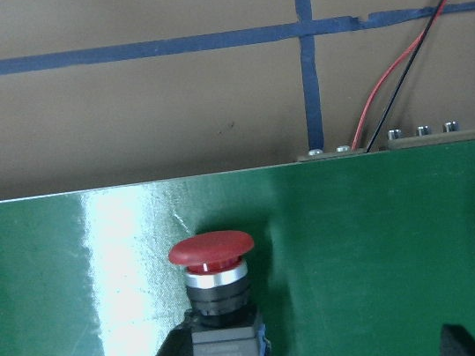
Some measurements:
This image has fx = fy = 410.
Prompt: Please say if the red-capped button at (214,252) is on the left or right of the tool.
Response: left

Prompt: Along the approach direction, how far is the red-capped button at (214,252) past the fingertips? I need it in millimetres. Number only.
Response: 31

